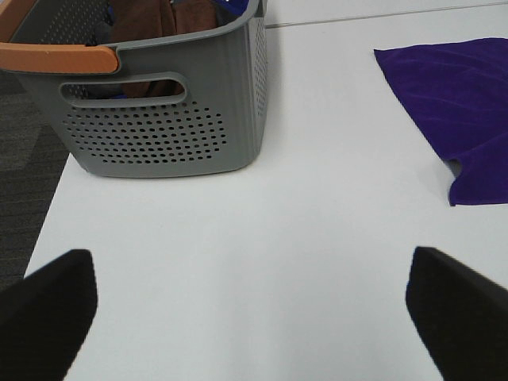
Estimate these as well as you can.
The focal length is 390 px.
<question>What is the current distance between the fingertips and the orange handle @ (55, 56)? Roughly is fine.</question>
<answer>31 centimetres.</answer>
